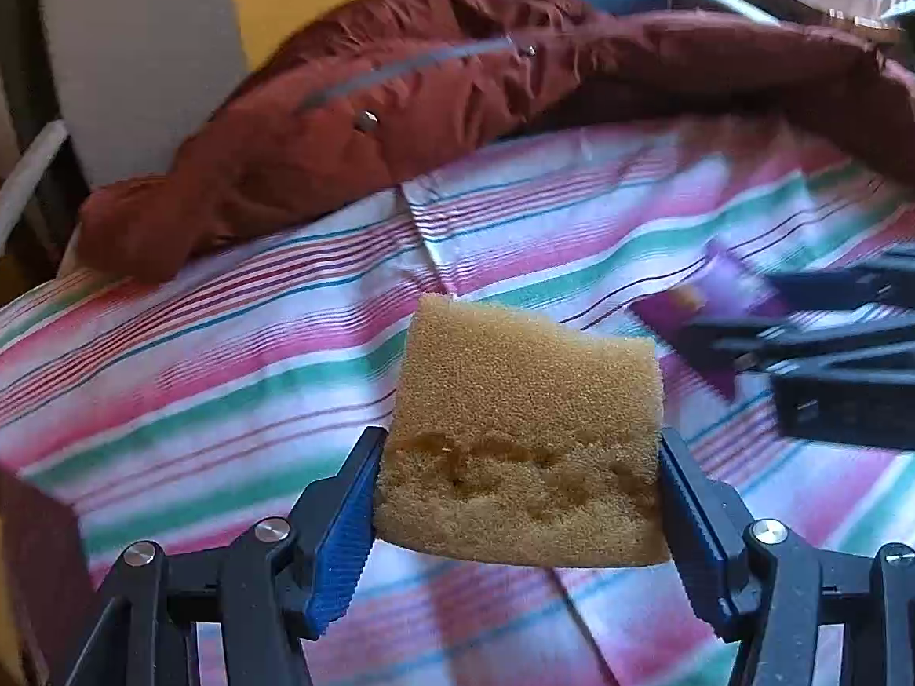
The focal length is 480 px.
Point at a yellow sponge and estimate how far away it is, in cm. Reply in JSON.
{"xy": [523, 439], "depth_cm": 10.4}
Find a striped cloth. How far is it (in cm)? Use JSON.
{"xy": [178, 410], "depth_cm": 18.3}
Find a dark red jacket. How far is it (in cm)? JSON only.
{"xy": [370, 99], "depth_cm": 23.5}
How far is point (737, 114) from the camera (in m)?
0.346
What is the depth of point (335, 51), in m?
0.294
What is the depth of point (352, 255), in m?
0.248
